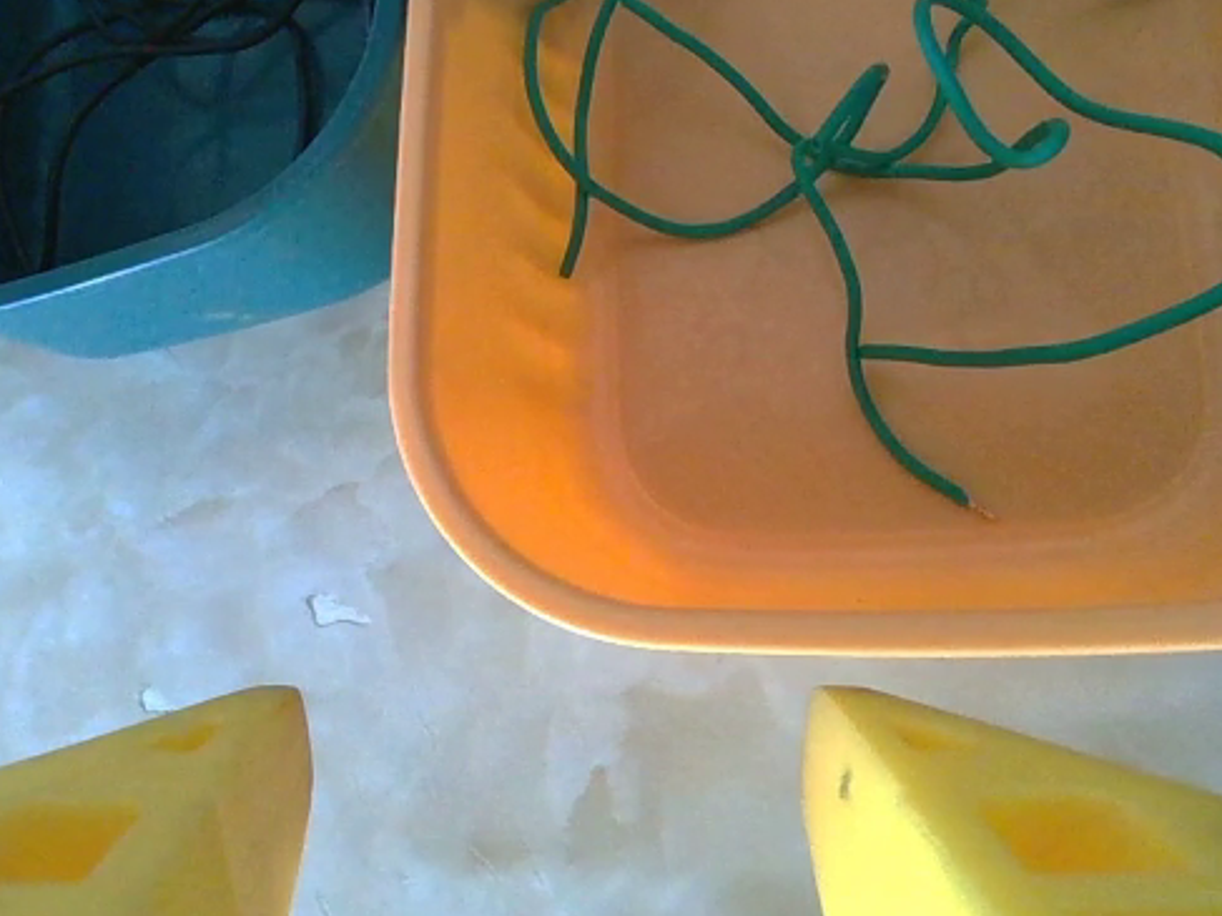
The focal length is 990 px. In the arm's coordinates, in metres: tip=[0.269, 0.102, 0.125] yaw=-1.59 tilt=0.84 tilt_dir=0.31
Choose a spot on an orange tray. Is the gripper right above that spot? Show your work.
Orange tray: pixel (503, 560)
Going straight down, the gripper lands at: (751, 720)
Error right in the picture ~ -0.026 m
Error up in the picture ~ 0.024 m
Picture right, in the arm's axes = (cos(yaw), sin(yaw)) = (cos(-1.59), sin(-1.59)) = (-0.019, -1.000)
Picture up, in the arm's axes = (-sin(yaw), cos(yaw)) = (1.000, -0.019)
Move = error right * picture right + error up * picture up = -0.026 * (-0.019, -1.000) + 0.024 * (1.000, -0.019) = (0.024, 0.026) m
New position = tip + move = (0.269, 0.102) + (0.024, 0.026) = (0.293, 0.128) m
Length of the move = sqrt(0.024**2 + 0.026**2) = 0.035 m
Lined up (within 0.02 m)? 0.035 >= 0.02, so no
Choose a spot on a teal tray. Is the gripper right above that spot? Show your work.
Teal tray: pixel (126, 289)
Going straight down, the gripper lands at: (751, 720)
Error right in the picture ~ -0.117 m
Error up in the picture ~ 0.088 m
Picture right, in the arm's axes = (cos(yaw), sin(yaw)) = (cos(-1.59), sin(-1.59)) = (-0.019, -1.000)
Picture up, in the arm's axes = (-sin(yaw), cos(yaw)) = (1.000, -0.019)
Move = error right * picture right + error up * picture up = -0.117 * (-0.019, -1.000) + 0.088 * (1.000, -0.019) = (0.090, 0.115) m
New position = tip + move = (0.269, 0.102) + (0.090, 0.115) = (0.359, 0.217) m
Length of the move = sqrt(0.090**2 + 0.115**2) = 0.146 m
Lined up (within 0.02 m)? 0.146 >= 0.02, so no
